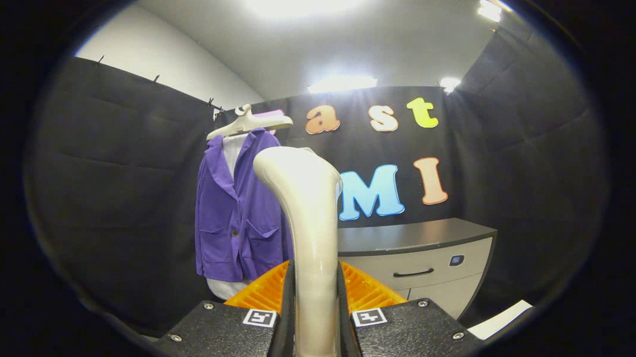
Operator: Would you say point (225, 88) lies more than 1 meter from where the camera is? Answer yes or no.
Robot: Yes.
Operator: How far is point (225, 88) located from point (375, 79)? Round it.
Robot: 2.4 meters.
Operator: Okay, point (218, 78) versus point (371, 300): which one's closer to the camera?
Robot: Point (371, 300).
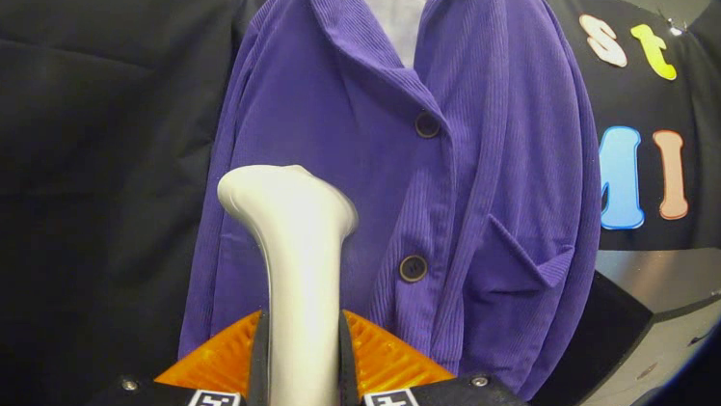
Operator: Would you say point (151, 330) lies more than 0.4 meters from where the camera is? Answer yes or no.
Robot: Yes.
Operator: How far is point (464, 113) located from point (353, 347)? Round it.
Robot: 0.2 meters.
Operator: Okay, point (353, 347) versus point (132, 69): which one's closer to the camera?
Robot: Point (353, 347).
